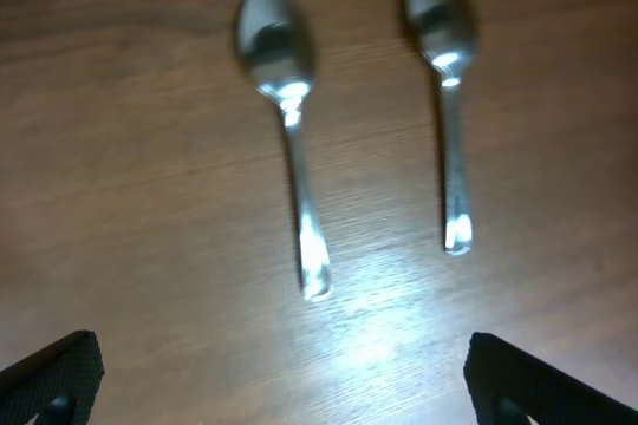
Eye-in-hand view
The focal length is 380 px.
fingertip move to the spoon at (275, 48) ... left by 3 millimetres, up by 65 millimetres and forward by 160 millimetres
